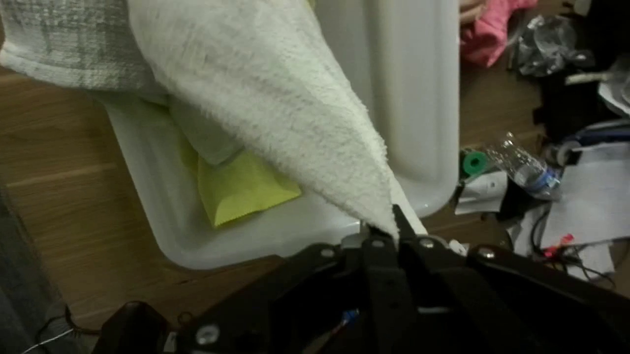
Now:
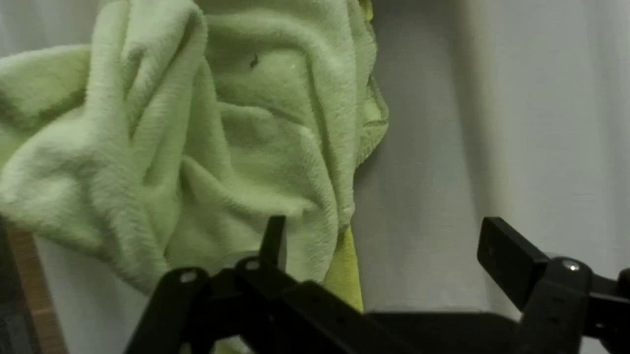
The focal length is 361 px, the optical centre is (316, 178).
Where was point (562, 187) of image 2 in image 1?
[415, 53]
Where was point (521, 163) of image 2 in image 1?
[398, 41]
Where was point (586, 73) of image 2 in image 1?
out of view
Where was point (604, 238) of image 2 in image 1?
[429, 81]
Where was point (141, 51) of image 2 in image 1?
out of view
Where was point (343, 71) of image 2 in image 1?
out of view
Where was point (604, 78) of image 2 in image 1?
out of view
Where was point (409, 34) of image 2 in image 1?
out of view
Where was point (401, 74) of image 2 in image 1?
out of view
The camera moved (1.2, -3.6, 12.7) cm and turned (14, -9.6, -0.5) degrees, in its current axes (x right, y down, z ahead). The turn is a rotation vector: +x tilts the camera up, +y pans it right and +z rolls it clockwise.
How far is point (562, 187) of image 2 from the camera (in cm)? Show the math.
In image 1: (415, 53)
Lens distortion: small
Without the rotation = (415, 53) rotated by (-14, 9.6, 0.5) degrees = (477, 143)
Parallax in x = 477 − 562 = -85 px
Pixels from centre = 477 − 316 = 161 px
Depth = (focal length × move right − pixels from centre × move ahead) / parallax = (361 × 1.2 − 161 × 12.7) / (-85) = (433.2 − 2044.7) / (-85) = -1611.5 / (-85) = 19.0 cm
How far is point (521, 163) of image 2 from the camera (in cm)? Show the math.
In image 1: (398, 41)
Lens distortion: small
Without the rotation = (398, 41) rotated by (-14, 9.6, 0.5) degrees = (459, 132)
Parallax in x = 459 − 521 = -62 px
Pixels from centre = 459 − 316 = 143 px
Depth = (focal length × move right − pixels from centre × move ahead) / parallax = (361 × 1.2 − 143 × 12.7) / (-62) = (433.2 − 1816.1) / (-62) = -1382.9 / (-62) = 22.3 cm
